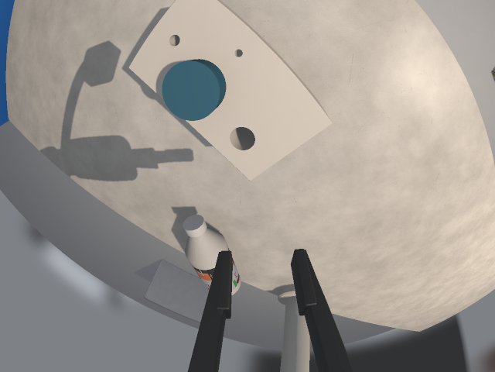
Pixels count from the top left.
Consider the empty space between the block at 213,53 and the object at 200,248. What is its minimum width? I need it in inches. 4.7
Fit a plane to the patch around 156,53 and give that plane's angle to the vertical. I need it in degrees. 90
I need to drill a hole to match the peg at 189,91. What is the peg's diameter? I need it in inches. 1.5
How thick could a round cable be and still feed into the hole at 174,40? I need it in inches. 0.3
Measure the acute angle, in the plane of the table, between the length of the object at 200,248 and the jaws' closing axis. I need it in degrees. 80
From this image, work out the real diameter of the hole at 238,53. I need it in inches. 0.2
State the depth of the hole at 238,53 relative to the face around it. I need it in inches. 0.2
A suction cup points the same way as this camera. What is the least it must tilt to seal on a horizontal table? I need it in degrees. 38
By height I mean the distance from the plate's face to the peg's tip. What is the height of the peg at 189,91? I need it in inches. 0.6
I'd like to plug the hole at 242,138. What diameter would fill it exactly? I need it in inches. 0.7
